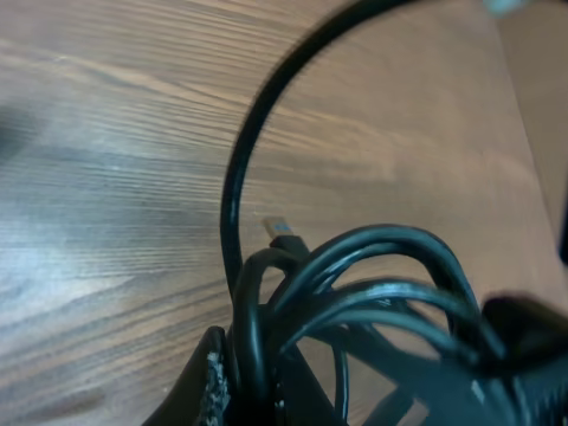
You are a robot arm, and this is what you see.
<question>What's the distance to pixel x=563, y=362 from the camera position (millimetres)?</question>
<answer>128 millimeters</answer>
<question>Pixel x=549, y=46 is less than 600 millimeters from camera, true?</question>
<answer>No</answer>
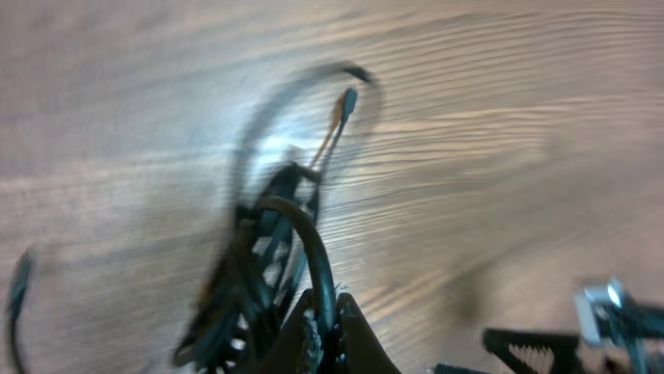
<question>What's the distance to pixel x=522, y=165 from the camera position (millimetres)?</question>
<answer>413 millimeters</answer>
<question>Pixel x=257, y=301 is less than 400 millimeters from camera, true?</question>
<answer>Yes</answer>
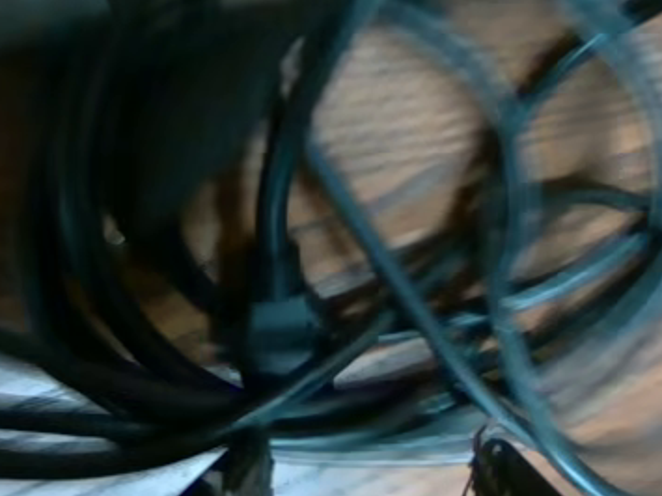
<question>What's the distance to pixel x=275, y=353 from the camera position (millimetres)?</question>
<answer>105 millimeters</answer>
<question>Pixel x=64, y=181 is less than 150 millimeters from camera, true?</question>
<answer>Yes</answer>
